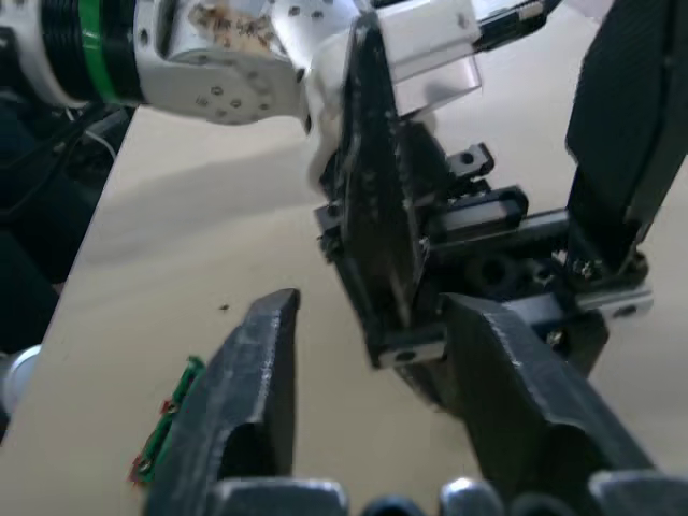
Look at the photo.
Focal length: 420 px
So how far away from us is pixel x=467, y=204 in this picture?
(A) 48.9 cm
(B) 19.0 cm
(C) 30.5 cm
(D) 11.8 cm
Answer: (D) 11.8 cm
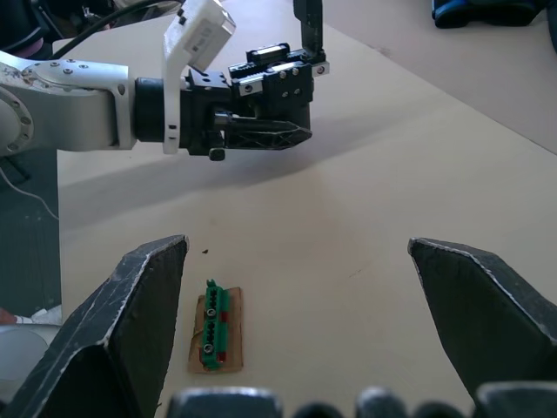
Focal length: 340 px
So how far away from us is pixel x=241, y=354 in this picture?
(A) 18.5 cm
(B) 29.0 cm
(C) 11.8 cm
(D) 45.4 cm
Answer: (A) 18.5 cm
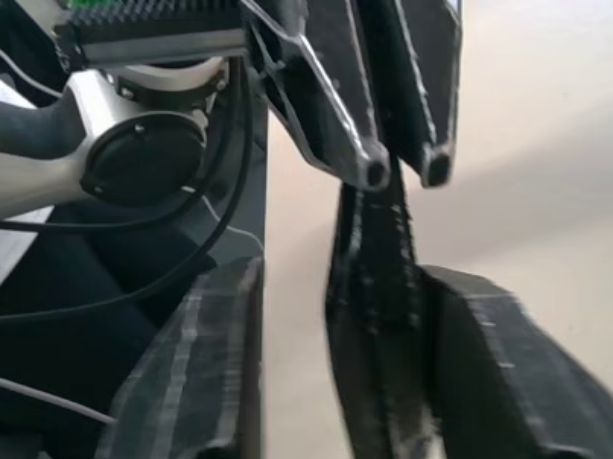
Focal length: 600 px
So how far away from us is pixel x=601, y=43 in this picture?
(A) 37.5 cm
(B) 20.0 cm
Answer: (A) 37.5 cm
